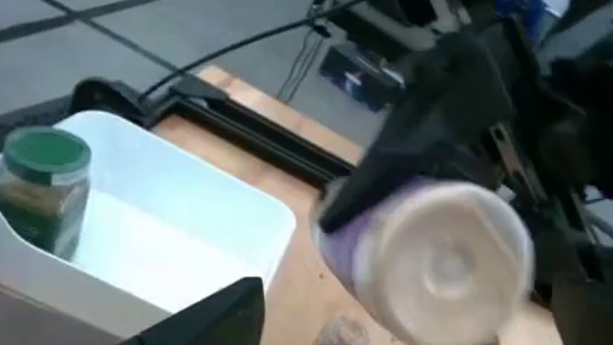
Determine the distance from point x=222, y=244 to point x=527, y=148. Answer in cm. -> 32.4
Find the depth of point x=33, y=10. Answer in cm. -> 240.7
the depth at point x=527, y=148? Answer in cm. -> 16.9
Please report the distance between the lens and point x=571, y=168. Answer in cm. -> 15.7
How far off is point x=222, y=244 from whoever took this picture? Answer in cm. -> 43.8
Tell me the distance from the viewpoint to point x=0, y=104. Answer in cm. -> 179.8
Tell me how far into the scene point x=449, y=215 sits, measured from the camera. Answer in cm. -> 11.6
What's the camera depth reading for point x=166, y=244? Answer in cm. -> 42.4
